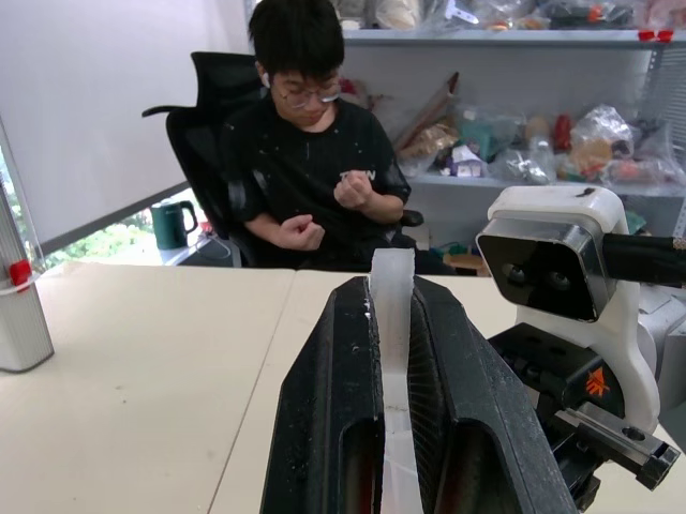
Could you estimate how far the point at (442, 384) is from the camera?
6.3 cm.

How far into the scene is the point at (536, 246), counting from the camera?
14.6 cm.

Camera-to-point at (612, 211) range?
13.9 cm.

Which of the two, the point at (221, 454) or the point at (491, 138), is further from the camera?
The point at (491, 138).

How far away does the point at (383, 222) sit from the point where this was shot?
100.1 cm.

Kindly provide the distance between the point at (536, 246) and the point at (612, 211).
2.6 cm.

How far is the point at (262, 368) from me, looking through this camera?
42.8 cm.

